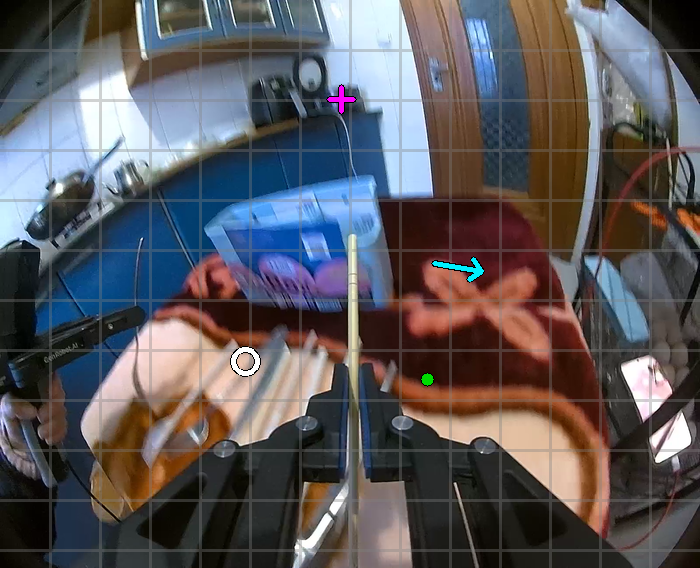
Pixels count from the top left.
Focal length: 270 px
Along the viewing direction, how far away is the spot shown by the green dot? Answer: 19.8 centimeters
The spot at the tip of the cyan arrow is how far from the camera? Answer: 28.9 centimeters
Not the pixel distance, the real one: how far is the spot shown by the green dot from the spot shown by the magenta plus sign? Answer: 143.9 centimeters
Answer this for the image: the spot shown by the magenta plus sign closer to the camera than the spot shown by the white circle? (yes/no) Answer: no
